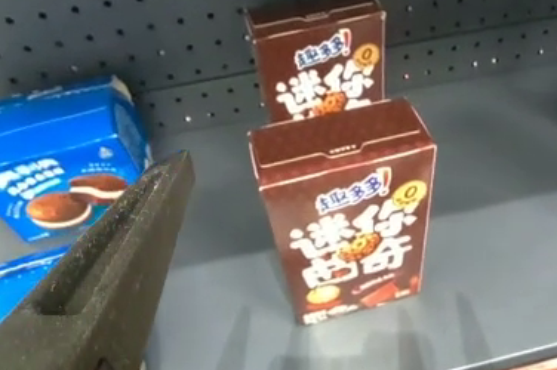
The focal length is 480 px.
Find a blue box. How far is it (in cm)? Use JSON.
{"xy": [55, 151], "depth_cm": 36.3}
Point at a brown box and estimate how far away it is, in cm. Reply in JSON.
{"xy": [341, 163], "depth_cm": 25.7}
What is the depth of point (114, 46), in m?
0.42
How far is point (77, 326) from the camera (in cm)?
7.4
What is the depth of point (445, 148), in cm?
44.8
